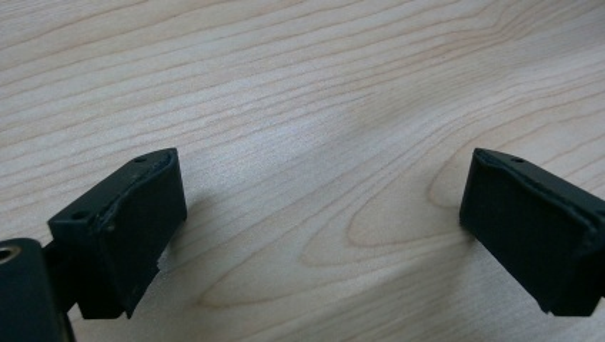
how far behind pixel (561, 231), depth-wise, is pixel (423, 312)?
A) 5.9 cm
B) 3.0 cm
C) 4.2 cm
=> B
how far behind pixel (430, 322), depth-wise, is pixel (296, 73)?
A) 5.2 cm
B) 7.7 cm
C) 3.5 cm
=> C
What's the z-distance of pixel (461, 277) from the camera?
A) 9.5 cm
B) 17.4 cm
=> A
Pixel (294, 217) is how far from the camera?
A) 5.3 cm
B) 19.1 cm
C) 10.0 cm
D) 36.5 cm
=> C
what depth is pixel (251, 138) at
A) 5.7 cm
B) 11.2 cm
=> B
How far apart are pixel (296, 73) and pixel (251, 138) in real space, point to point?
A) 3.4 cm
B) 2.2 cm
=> A
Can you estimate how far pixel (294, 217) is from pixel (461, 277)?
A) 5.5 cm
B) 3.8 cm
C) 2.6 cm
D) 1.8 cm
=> A
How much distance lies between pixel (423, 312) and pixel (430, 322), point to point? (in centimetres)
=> 0.3 cm
